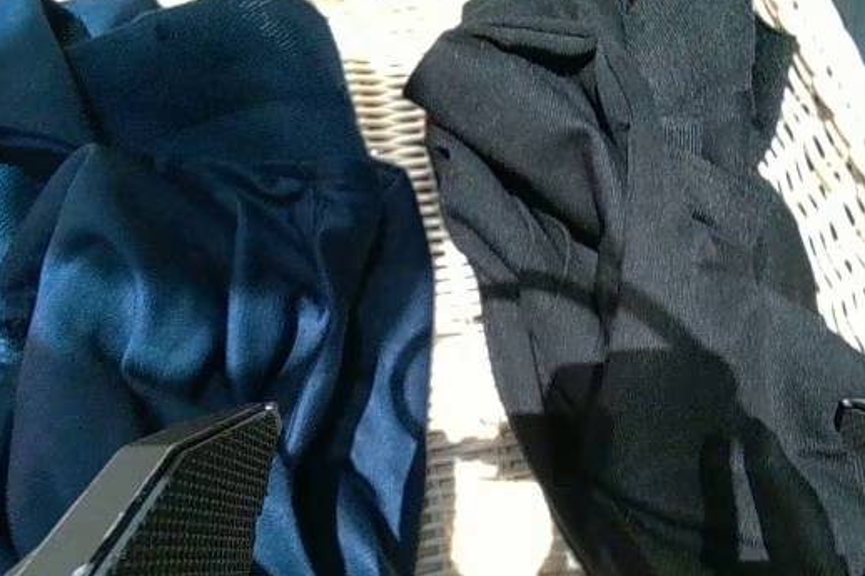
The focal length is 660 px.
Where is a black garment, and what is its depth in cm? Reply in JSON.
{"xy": [680, 483], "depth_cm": 17.0}
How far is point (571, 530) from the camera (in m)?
0.20
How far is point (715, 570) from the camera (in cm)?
17.6
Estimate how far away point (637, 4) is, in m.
0.20
